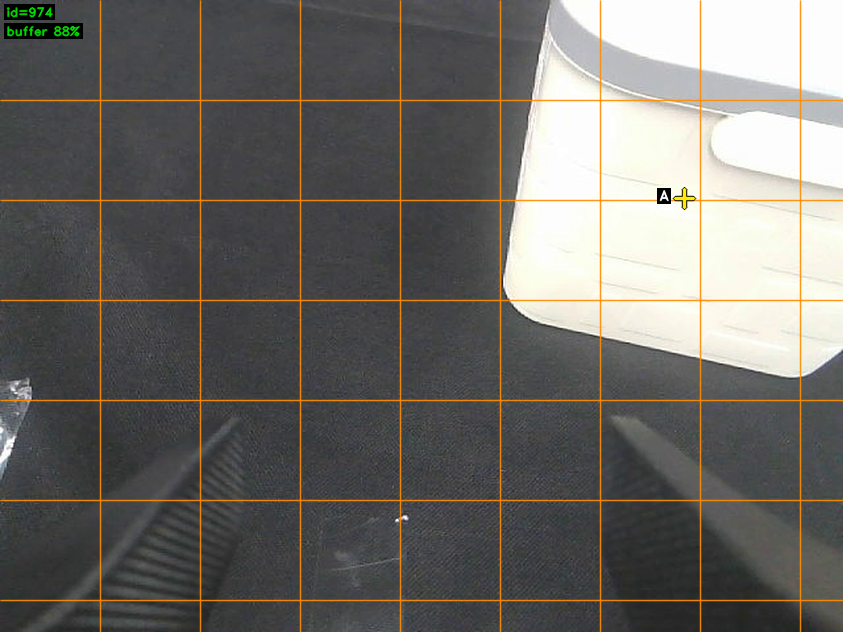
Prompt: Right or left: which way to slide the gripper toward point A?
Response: Right.

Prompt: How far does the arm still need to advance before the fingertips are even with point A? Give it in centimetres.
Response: 21.7 cm.

